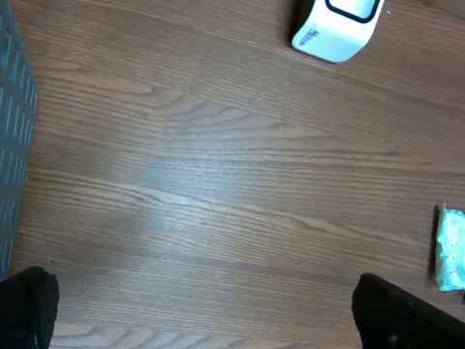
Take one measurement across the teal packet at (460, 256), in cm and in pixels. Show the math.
Physical size: about 11.2 cm
Opposite edges: (460, 211), (460, 289)
Size in the image = 289 - 211 = 78 px
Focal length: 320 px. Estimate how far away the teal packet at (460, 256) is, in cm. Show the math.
Depth = focal length * physical size / size in the image = 320 * 11.2 / 78 = 45.9 cm
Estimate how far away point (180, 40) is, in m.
0.396
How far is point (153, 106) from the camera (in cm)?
38.1
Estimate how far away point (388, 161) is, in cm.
46.4
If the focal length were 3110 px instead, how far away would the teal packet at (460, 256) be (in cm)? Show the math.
Depth = focal length * physical size / size in the image = 3110 * 11.2 / 78 = 446.6 cm
